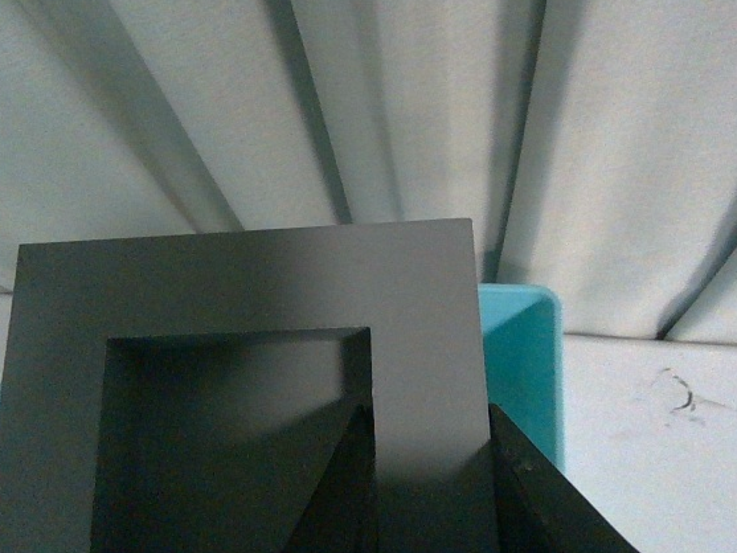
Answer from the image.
the square-recess cube seen at (242, 294) distance from lens (meters): 0.098
the spot at pixel (365, 249) camera distance (meters): 0.101
the desk seen at (652, 413) distance from lens (meters): 0.331
the spot at pixel (639, 90) depth value (meters): 0.199
